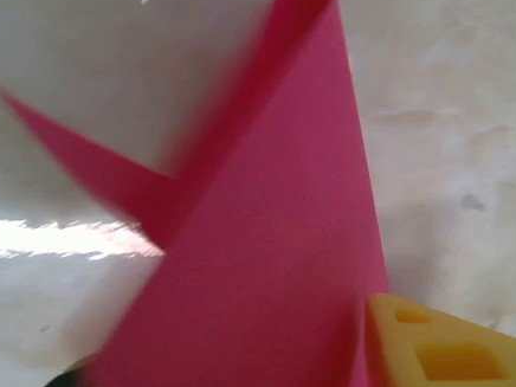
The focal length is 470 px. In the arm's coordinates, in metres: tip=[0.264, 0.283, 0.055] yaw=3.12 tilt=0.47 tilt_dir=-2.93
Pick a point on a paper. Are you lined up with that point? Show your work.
Paper: pixel (244, 326)
Where the gripper would land: (323, 311)
Error right in the picture ≈ -0.018 m
Error up in the picture ≈ 0.009 m (measured parallel to the ground, though from here the point appears below the landing spot)
Picture right, in the arm's axes = (cos(yaw), sin(yaw)) = (cos(3.12), sin(3.12)) = (-1.000, 0.022)
Picture up, in the arm's axes = (-sin(yaw), cos(yaw)) = (-0.022, -1.000)
Move = error right × picture right + error up × picture up = -0.018 × (-1.000, 0.022) + 0.009 × (-0.022, -1.000) = (0.018, -0.009) m
Goal = tip + move = (0.264, 0.283) + (0.018, -0.009) = (0.282, 0.274) m
Distance to move = √(0.018² + (-0.009)²) = 0.02012 m
Lined up (within 0.02 m)? 0.02012 ≥ 0.02, so no
